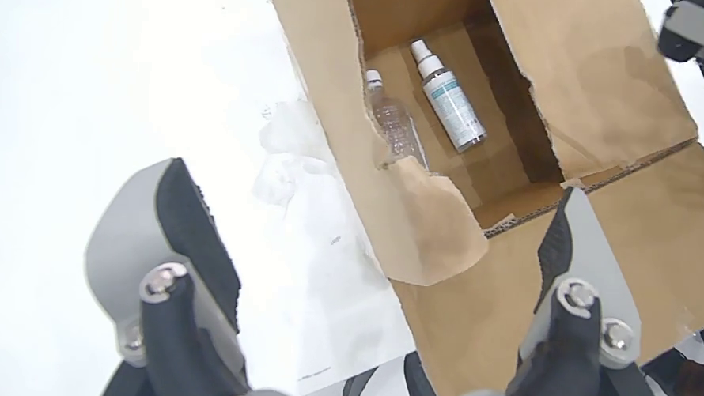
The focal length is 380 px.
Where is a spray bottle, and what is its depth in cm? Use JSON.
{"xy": [448, 100], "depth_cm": 42.8}
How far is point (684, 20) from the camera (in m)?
0.271
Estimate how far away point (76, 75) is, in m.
0.414
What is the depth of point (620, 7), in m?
0.334
